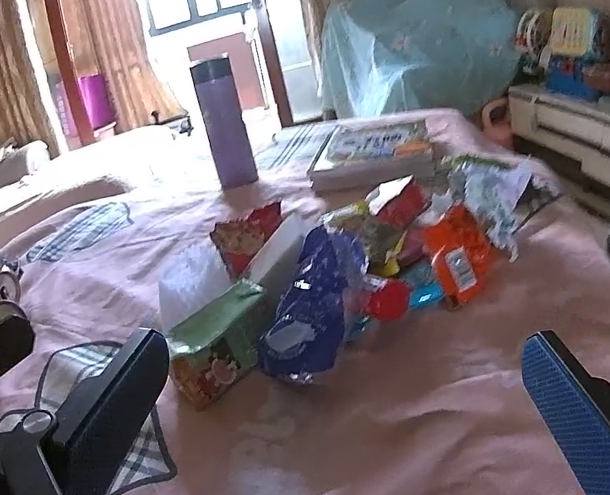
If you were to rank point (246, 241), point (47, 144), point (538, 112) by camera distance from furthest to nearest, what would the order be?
point (47, 144)
point (538, 112)
point (246, 241)

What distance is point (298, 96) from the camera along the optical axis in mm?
2594

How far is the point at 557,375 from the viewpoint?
0.081 m

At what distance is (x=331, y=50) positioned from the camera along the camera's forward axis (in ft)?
7.037

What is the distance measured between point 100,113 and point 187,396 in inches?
149.02

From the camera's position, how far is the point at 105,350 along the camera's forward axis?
1.105 ft

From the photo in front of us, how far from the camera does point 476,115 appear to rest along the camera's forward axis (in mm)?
1622

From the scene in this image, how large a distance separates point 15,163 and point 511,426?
2578 mm

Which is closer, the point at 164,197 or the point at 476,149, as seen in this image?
the point at 476,149

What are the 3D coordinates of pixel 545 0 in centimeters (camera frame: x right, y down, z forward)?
(105.5, -108.6, 140.8)

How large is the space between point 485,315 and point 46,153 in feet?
8.654

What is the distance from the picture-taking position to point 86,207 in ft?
2.256

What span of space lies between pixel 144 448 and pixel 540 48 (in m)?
1.809

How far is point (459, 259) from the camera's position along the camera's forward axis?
286 millimetres

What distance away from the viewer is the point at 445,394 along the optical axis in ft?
0.726

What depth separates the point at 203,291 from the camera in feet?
0.987

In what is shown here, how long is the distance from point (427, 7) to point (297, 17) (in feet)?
2.983

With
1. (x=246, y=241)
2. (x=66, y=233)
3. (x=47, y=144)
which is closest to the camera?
(x=246, y=241)

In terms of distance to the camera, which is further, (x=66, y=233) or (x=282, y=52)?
(x=282, y=52)

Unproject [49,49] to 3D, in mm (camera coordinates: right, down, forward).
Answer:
(-1741, -1249, 2199)

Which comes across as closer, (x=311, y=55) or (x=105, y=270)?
(x=105, y=270)

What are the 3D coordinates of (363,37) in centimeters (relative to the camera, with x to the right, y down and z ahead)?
(26.9, -100.3, 183.4)

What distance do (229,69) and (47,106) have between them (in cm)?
225.9
